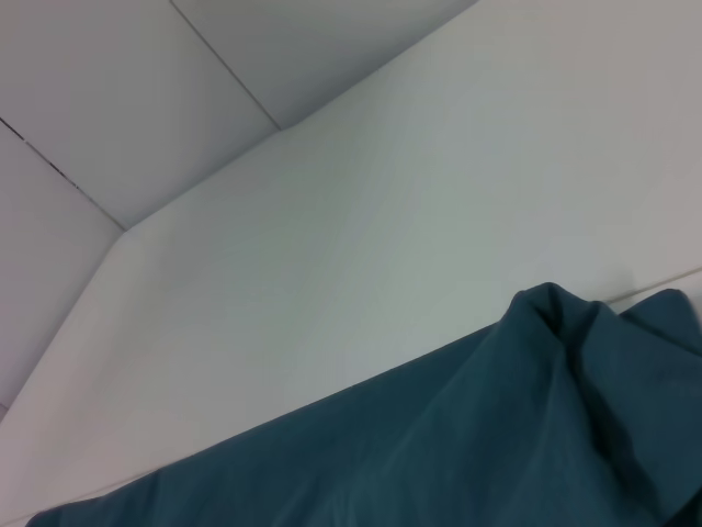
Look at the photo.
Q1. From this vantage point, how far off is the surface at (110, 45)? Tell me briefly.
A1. 0.976 m from the camera.

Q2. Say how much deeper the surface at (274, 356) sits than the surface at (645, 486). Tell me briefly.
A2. It's 0.302 m farther away.

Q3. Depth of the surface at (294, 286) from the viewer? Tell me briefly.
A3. The depth is 0.619 m.

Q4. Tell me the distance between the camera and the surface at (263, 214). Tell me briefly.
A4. 0.814 m.

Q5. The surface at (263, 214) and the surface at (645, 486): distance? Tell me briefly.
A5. Around 0.621 m, point to point.

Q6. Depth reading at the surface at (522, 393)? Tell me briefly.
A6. It's 0.300 m away.

